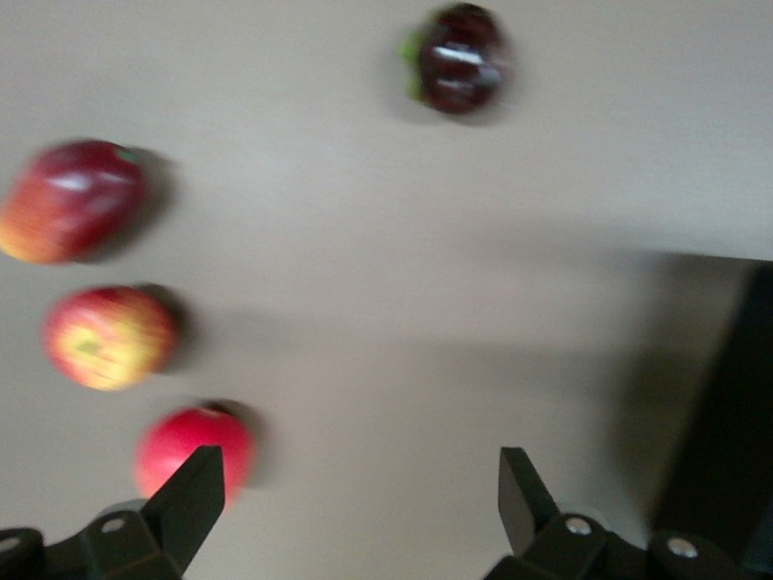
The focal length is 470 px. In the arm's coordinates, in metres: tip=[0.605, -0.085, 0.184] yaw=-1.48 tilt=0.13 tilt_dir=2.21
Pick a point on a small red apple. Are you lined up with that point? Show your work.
Small red apple: at (170, 441)
Going straight down, the gripper lands at: (404, 339)
Gap right in the image ~ -0.160 m
Gap up in the image ~ -0.062 m
Image right, in the arm's axes = (cos(yaw), sin(yaw)) = (cos(-1.48), sin(-1.48)) = (0.091, -0.996)
Image up, in the arm's axes = (-sin(yaw), cos(yaw)) = (0.996, 0.091)
Move = gap right * image right + gap up * image up = -0.160 * (0.091, -0.996) + (-0.062) * (0.996, 0.091) = (-0.076, 0.154) m
Goal = tip + move = (0.605, -0.085) + (-0.076, 0.154) = (0.529, 0.069) m
Length of the move = sqrt((-0.076)**2 + 0.154**2) = 0.172 m
Lined up (within 0.02 m)? 0.172 >= 0.02, so no
